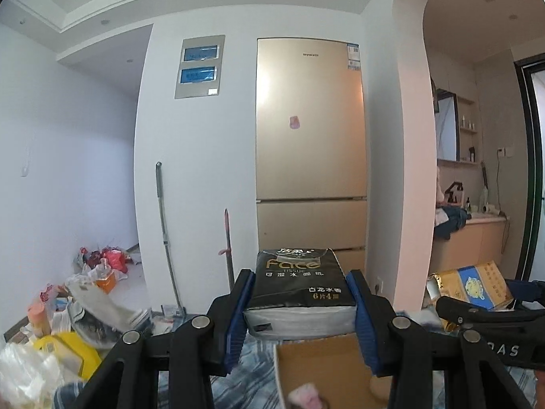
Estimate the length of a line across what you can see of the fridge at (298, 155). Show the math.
Real span ≈ 52.3 cm
Opposite edges: (256, 156), (366, 155)
Span in pixels = √((366 − 256)² + (156 − 155)²) = 110 px
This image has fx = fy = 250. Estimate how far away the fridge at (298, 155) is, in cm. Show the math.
Distance = focal length × real span / span in pixels = 250 × 52.3 / 110 = 118.9 cm
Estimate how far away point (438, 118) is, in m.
1.829
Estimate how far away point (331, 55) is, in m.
1.047
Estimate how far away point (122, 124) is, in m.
2.698
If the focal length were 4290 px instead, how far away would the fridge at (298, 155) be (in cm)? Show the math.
Distance = focal length × real span / span in pixels = 4290 × 52.3 / 110 = 2039.7 cm
